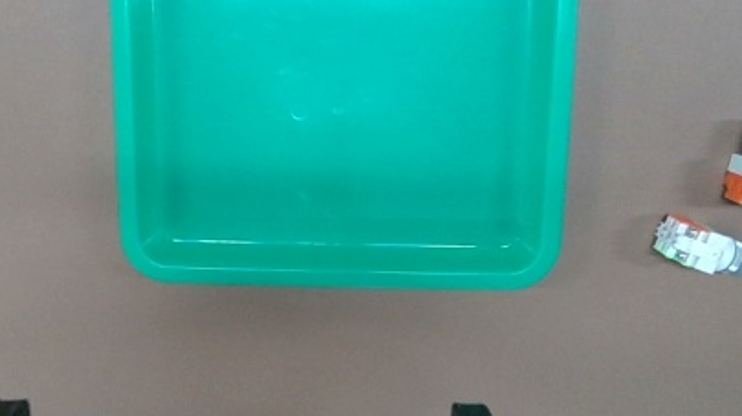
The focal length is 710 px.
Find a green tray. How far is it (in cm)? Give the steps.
Location: (347, 107)
Endpoints: (112, 108), (570, 108)
Size in pixels = 570 - 112 = 458 px
True size ≈ 33.1 cm
Depth = focal length * true size / size in pixels = 710 * 33.1 / 458 = 51.3 cm
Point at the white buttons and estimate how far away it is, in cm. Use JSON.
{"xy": [700, 248], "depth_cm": 53.4}
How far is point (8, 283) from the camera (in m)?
0.59
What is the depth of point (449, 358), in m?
0.58
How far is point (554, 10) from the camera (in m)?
0.50
